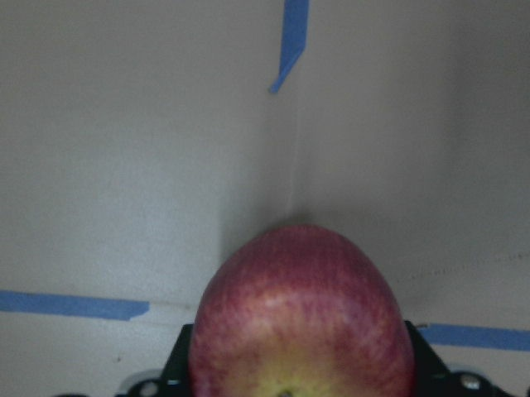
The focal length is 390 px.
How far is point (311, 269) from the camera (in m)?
0.13
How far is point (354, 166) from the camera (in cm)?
16.2
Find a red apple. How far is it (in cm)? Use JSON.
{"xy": [300, 318], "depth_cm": 12.0}
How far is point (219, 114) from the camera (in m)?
0.16
